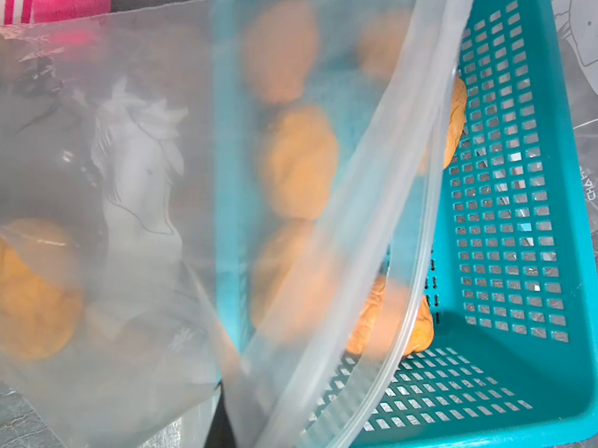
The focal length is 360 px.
A string stretched from the point at <540, 442> to the zipper bag at pixel <94, 305> would measure 31.3 centimetres.
Of the zipper bag at pixel <94, 305> and the point at <481, 190>, the one nearer the lens is the zipper bag at pixel <94, 305>.
From the lens, the point at <472, 181> is about 35.3 centimetres away.
Comparing how far the point at <485, 235> and the point at <570, 258> are from the camera, the nearer is the point at <570, 258>.
The straight-line distance between the point at <472, 181> and the point at <481, 190> is 1.2 centimetres.
From the look of it, the point at <71, 30> is 25.9 centimetres from the camera.
The point at <540, 442> is at a depth of 26.0 centimetres.
The point at <141, 420> appears at a camera distance of 27.8 centimetres.
